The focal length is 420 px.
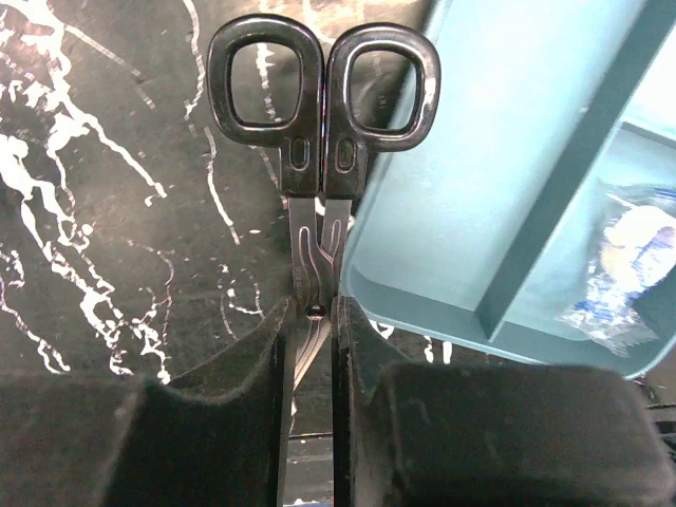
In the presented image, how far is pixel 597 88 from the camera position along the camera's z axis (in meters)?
0.165

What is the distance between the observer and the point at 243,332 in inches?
8.60

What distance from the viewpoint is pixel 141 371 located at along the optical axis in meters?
0.230

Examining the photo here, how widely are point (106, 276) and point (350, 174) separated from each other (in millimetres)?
149

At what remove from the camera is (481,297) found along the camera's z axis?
0.207 metres

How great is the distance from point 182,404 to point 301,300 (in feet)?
0.365

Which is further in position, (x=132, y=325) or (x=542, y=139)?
(x=132, y=325)

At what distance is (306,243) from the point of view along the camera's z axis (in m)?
0.137

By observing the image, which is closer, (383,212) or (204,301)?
(383,212)

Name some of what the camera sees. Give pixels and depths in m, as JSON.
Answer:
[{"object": "blue-grey divided tray", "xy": [528, 158], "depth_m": 0.177}, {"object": "blue-white packet", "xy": [628, 265], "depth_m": 0.183}]

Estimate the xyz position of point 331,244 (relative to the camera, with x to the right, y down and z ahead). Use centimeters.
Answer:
(-0.3, -0.4, 13.7)

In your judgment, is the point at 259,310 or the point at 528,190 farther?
the point at 259,310

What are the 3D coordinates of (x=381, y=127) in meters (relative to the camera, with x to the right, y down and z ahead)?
(0.018, -0.054, 0.174)

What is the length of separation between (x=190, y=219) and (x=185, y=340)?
0.070m

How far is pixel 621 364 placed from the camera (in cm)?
19.5

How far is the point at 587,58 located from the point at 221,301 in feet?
0.632

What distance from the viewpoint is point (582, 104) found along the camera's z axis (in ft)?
0.551

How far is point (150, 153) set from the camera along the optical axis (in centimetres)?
17.9
